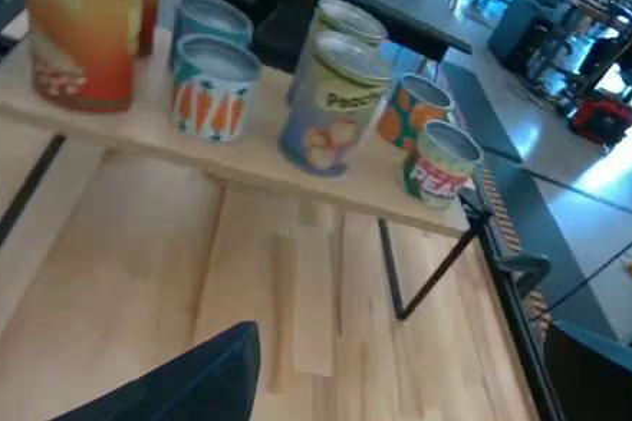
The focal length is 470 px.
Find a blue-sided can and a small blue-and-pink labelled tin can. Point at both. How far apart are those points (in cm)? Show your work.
Blue-sided can: pixel (223, 17), depth ≈ 41.6 cm
Small blue-and-pink labelled tin can: pixel (342, 91), depth ≈ 35.7 cm
Difference in the image plane ≈ 14.1 cm
Depth difference = 41.6 - 35.7 = 5.9 cm
Total distance = √(difference in the image plane² + depth difference²) = √(14.1² + 5.9²) = 15.3 cm
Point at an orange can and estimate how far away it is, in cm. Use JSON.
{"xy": [84, 28], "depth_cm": 29.5}
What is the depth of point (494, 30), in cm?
487.2
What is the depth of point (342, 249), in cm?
58.7
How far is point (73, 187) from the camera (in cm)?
47.7
